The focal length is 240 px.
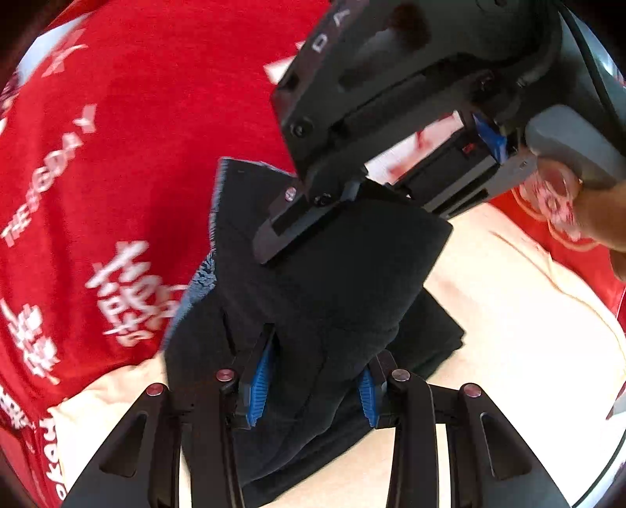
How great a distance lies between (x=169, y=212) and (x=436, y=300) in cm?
30.4

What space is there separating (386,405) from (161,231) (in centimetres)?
27.9

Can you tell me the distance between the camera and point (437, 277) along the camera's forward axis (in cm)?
26.5

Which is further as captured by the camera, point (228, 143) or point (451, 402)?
point (228, 143)

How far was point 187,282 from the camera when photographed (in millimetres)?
292

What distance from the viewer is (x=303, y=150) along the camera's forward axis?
2.38 inches

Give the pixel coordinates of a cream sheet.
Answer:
(528, 332)

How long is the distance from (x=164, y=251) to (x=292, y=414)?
0.244 meters

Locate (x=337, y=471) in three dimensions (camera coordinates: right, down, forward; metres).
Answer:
(0.022, 0.197, 0.166)

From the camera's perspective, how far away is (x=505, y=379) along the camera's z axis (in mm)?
168

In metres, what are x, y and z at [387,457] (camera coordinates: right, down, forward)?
(0.069, 0.179, 0.164)

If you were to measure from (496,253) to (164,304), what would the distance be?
46.0cm

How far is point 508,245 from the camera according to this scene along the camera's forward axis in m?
0.255

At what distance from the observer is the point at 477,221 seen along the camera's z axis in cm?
29.4

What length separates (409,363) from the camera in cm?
20.3

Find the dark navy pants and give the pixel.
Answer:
(333, 281)

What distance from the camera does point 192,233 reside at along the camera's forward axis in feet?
0.857

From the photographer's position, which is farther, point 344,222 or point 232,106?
point 232,106

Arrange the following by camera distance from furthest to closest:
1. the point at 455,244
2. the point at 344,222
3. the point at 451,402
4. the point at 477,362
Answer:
the point at 455,244
the point at 477,362
the point at 344,222
the point at 451,402
